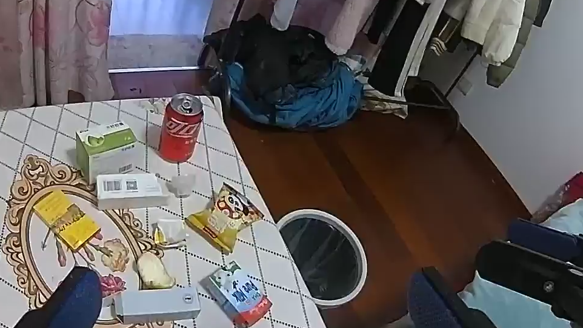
Prompt: Should I advise someone starting from the milk pouch at (x=239, y=293) to search to the right in the image for the yellow pack at (x=66, y=219)?
Response: no

Prompt: With a barrier placed midway between the red cola can at (x=181, y=128) and the yellow pack at (x=66, y=219), which side of it in the image, right or left, would the arm reach to grab the yellow pack at (x=66, y=219)?
Response: left

Prompt: Which half of the frame is the better place to drop a tool that must not touch the part of the green box at (x=105, y=144), right or left?
Response: right

